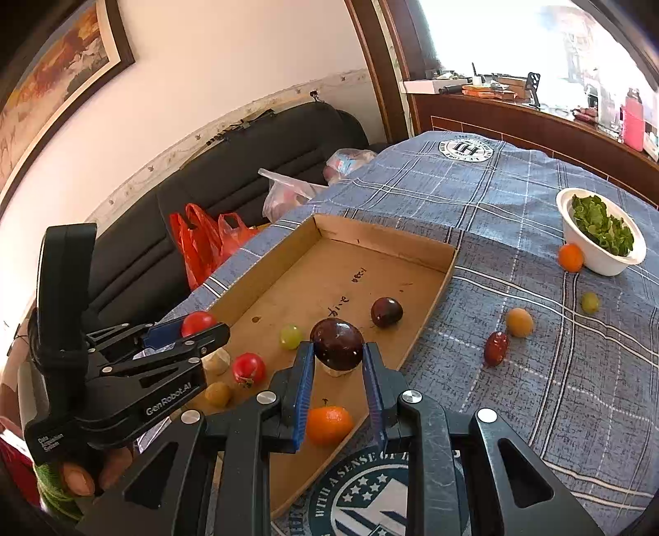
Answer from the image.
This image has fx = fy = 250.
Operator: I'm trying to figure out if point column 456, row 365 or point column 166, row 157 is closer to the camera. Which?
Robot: point column 456, row 365
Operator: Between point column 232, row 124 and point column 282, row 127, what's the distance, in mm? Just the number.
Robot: 299
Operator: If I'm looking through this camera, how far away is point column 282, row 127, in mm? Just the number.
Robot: 1008
